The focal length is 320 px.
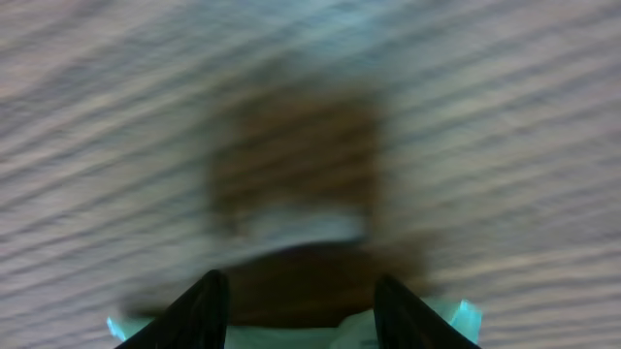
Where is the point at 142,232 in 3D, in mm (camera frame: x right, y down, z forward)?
(-60, 21, 113)

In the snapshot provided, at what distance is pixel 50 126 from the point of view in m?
0.105

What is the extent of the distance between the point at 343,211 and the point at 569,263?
0.086 m

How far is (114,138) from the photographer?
105 millimetres

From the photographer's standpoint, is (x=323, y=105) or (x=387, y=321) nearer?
(x=387, y=321)

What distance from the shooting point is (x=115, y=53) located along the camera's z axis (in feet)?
0.325

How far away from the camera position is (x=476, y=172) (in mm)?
107

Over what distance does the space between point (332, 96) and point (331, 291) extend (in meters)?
0.071

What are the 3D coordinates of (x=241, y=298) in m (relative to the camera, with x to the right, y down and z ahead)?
(-0.025, 0.047, 0.119)

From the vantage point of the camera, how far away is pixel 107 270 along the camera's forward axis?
11.7cm

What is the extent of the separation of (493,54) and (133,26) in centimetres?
11.3

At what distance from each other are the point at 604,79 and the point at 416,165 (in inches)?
2.53

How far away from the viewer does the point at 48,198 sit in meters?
0.111

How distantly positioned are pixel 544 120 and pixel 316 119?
75 millimetres

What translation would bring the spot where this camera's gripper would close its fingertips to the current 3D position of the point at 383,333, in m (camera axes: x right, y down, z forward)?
(0.021, 0.009, -0.009)

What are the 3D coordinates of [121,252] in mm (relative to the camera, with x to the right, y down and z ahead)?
(-69, 29, 115)

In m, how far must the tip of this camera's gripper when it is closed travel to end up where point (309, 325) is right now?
0.036

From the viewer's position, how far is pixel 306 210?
0.111 meters

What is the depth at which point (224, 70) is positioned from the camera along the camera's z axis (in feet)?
0.328

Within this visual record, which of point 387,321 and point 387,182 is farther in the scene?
point 387,182

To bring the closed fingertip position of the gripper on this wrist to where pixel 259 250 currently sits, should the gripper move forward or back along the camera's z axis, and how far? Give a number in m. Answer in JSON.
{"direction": "forward", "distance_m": 0.020}

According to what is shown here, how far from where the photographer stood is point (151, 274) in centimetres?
11.7

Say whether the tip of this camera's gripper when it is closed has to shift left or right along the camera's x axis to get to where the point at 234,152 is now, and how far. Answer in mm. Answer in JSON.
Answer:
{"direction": "left", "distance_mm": 24}

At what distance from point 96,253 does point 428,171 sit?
123mm
